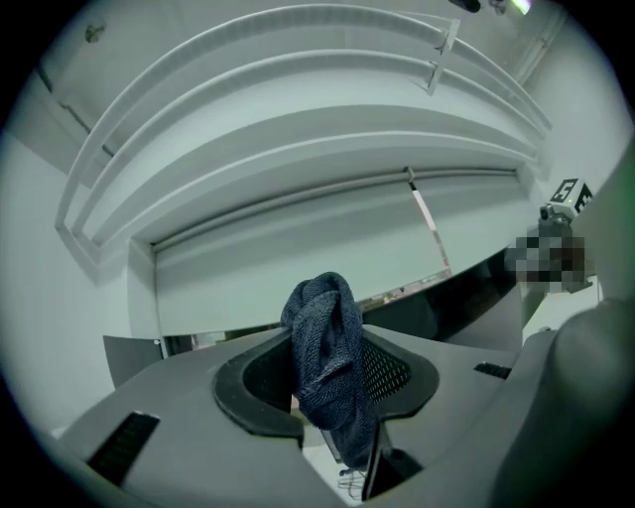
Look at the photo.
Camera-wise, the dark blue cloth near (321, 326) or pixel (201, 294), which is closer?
the dark blue cloth near (321, 326)
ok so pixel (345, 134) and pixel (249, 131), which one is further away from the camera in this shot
pixel (345, 134)
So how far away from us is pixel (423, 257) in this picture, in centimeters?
about 68.2 cm
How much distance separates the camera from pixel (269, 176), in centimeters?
about 62.2 cm
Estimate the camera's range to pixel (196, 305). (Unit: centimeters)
about 66.0 cm
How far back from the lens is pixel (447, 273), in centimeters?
about 65.9 cm
